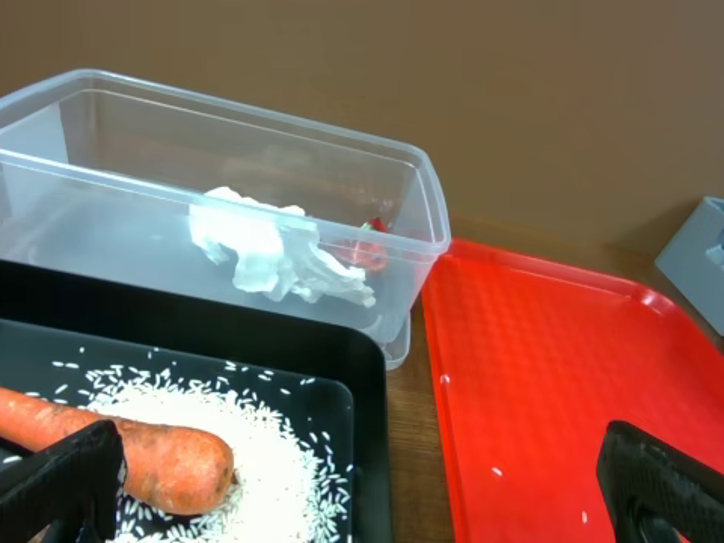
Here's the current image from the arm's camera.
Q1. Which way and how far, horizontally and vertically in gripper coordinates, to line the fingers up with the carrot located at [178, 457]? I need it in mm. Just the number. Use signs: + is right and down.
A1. -84, 99

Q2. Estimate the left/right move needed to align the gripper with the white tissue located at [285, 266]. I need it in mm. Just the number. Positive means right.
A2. -52

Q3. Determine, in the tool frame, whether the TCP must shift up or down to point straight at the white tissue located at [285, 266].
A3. down

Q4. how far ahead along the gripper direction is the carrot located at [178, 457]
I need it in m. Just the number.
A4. 0.089

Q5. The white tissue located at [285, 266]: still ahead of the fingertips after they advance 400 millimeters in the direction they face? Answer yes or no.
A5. no

